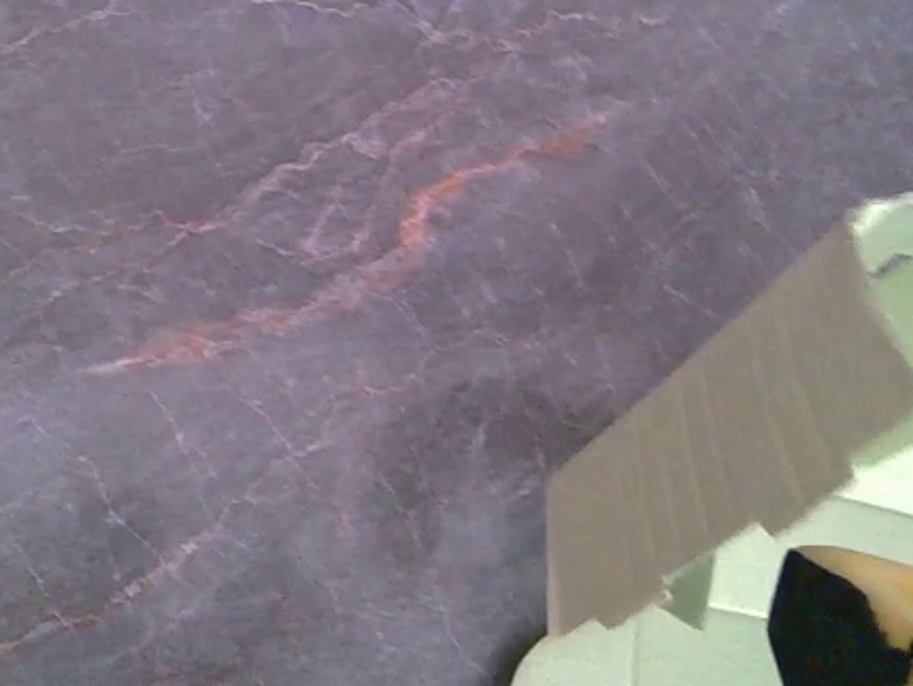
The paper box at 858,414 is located 0.089 m from the end effector's fingertips.
